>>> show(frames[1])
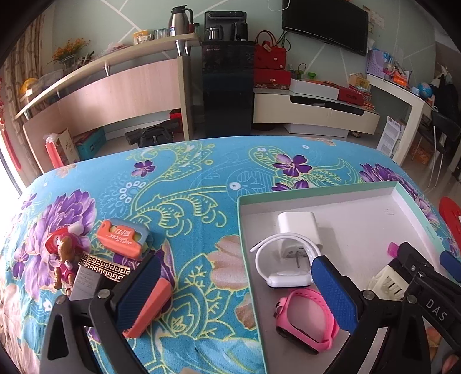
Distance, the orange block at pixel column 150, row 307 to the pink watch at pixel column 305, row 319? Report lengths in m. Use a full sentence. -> The orange block at pixel column 150, row 307 and the pink watch at pixel column 305, row 319 sit about 0.136 m from each other.
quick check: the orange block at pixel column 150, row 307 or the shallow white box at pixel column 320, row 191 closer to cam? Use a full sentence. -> Of the orange block at pixel column 150, row 307 and the shallow white box at pixel column 320, row 191, the lower depth value goes to the orange block.
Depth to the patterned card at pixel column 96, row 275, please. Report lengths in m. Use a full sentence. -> Relative to the camera, the patterned card at pixel column 96, row 275 sits at a depth of 0.123 m.
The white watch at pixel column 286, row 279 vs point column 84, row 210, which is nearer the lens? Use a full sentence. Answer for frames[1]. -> In the comparison between the white watch at pixel column 286, row 279 and point column 84, row 210, the closer to the camera is the white watch at pixel column 286, row 279.
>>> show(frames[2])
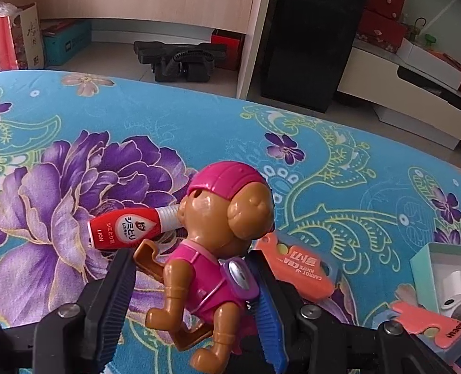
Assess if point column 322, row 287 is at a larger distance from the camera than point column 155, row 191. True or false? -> false
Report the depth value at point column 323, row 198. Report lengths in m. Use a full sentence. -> The z-distance from the camera to point column 323, row 198 is 0.273 m.
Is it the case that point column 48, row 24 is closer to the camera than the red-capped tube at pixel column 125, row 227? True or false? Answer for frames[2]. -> false
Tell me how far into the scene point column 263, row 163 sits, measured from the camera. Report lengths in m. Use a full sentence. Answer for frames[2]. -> Along the camera's viewing axis, point column 263, row 163 is 0.286 m out.
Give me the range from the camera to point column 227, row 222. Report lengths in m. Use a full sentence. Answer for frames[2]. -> The camera is separated from point column 227, row 222 by 0.106 m.
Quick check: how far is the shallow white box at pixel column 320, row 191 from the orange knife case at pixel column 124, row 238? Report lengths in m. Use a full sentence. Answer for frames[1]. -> A string stretched from the shallow white box at pixel column 320, row 191 to the orange knife case at pixel column 124, row 238 would measure 0.237 m.
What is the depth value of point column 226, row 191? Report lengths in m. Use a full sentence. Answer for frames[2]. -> The z-distance from the camera to point column 226, row 191 is 0.107 m.
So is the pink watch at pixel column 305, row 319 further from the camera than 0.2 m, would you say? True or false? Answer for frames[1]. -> false
